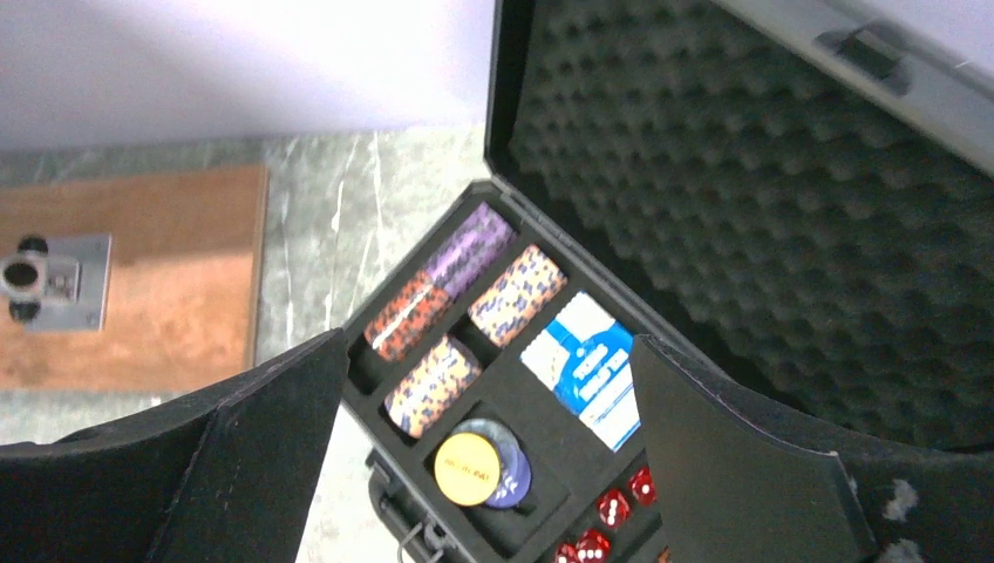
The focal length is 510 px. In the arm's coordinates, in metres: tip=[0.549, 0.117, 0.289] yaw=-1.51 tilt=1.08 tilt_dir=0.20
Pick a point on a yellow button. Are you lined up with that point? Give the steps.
Yellow button: at (467, 460)
Going straight down, the gripper lands at: (574, 365)
Error right in the image ≈ -0.079 m
Error up in the image ≈ -0.067 m
Image right, in the arm's axes = (cos(yaw), sin(yaw)) = (cos(-1.51), sin(-1.51)) = (0.061, -0.998)
Image up, in the arm's axes = (-sin(yaw), cos(yaw)) = (0.998, 0.061)
Move = error right × image right + error up × image up = -0.079 × (0.061, -0.998) + (-0.067) × (0.998, 0.061) = (-0.072, 0.075) m
New position = tip + move = (0.549, 0.117) + (-0.072, 0.075) = (0.477, 0.192) m
Length of the move = √((-0.072)² + 0.075²) = 0.104 m
Lined up (within 0.02 m)? 0.104 ≥ 0.02, so no
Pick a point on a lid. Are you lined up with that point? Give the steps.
Lid: at (709, 146)
Going straight down, the gripper lands at: (574, 365)
Error right in the image ≈ 0.082 m
Error up in the image ≈ 0.104 m
Image right, in the arm's axes = (cos(yaw), sin(yaw)) = (cos(-1.51), sin(-1.51)) = (0.061, -0.998)
Image up, in the arm's axes = (-sin(yaw), cos(yaw)) = (0.998, 0.061)
Move = error right × image right + error up × image up = 0.082 × (0.061, -0.998) + 0.104 × (0.998, 0.061) = (0.109, -0.075) m
New position = tip + move = (0.549, 0.117) + (0.109, -0.075) = (0.658, 0.042) m
Length of the move = √(0.109² + (-0.075)²) = 0.132 m
Lined up (within 0.02 m)? 0.132 ≥ 0.02, so no
